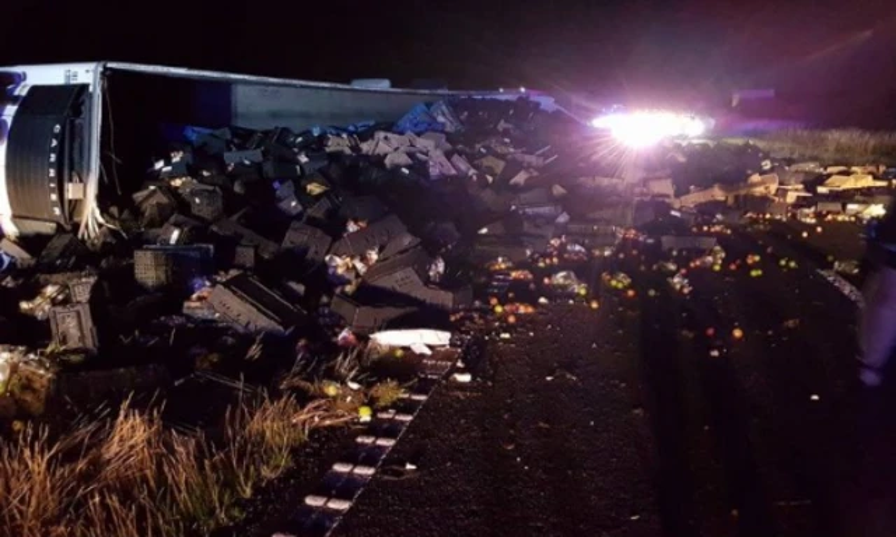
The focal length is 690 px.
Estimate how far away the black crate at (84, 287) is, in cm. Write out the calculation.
Edges: (68, 282), (95, 282)
Actual size ~ 26.7 cm
Size in pixels = 95 - 68 = 27 px
Depth = focal length * actual size / size in pixels = 690 * 26.7 / 27 = 682.3 cm
